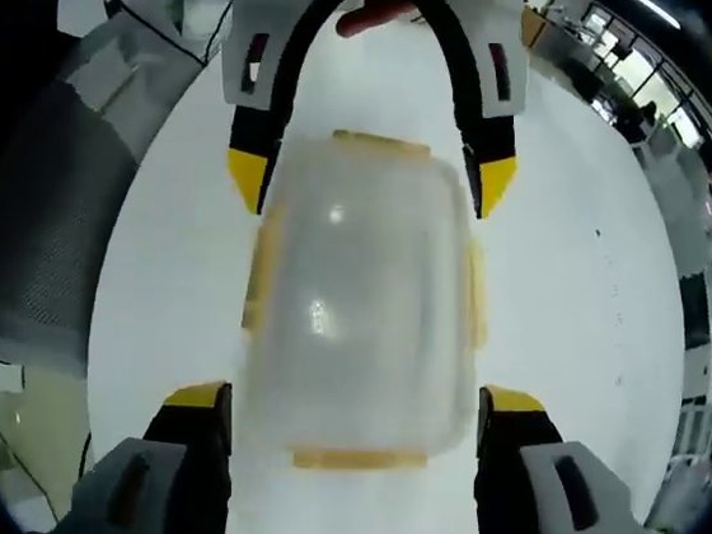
Query: What's the depth to the spot at (195, 61)?
A: 25.9 cm
B: 51.3 cm
Result: A
Query: From this vantage point, how far off is the spot at (516, 385)?
A: 10.8 cm
B: 6.2 cm
C: 18.9 cm
Result: C
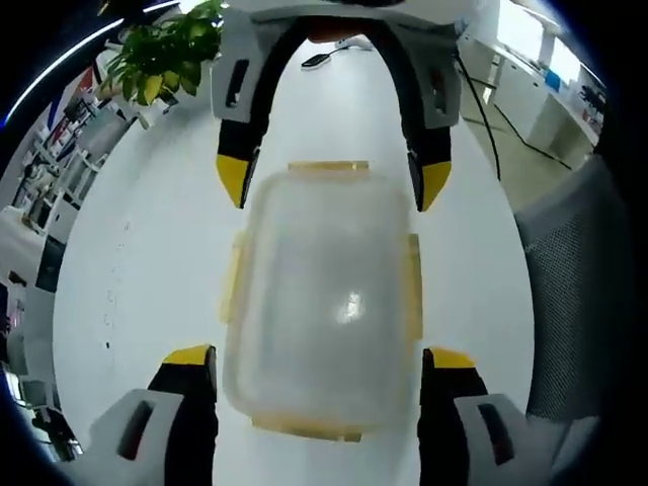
Query: What's the depth to the spot at (394, 337)?
A: 9.4 cm
B: 16.7 cm
C: 5.3 cm
D: 29.6 cm
Result: B
Query: From this vantage point, how far off is the spot at (370, 217)?
A: 43.4 cm
B: 21.3 cm
Result: B
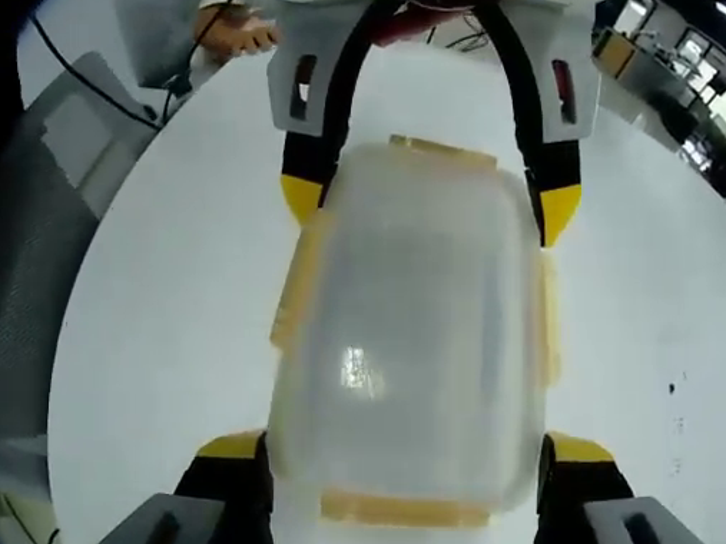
Query: What's the depth to the spot at (496, 133)?
A: 14.1 cm
B: 28.1 cm
Result: B
Query: From this vantage point, how far off is the spot at (285, 55)?
A: 28.0 cm
B: 18.8 cm
C: 8.5 cm
D: 12.6 cm
Result: C
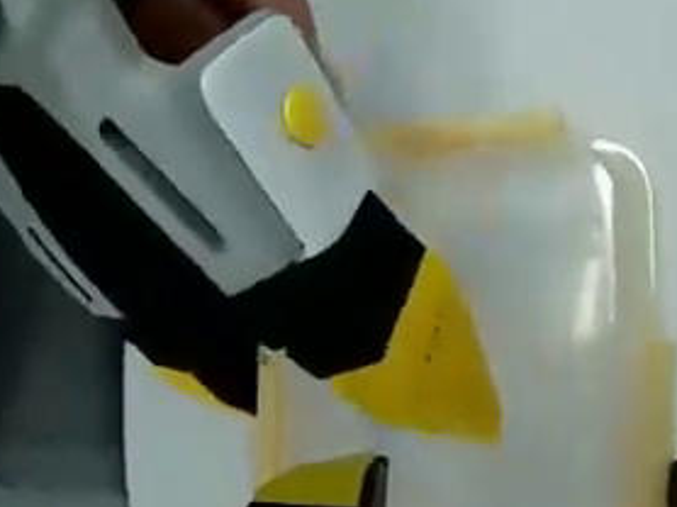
Query: What's the depth to the spot at (349, 381)?
A: 3.1 cm
B: 5.1 cm
C: 8.3 cm
Result: C
Query: From this vantage point, how far off is the spot at (561, 240)?
A: 18.7 cm
B: 12.0 cm
Result: A
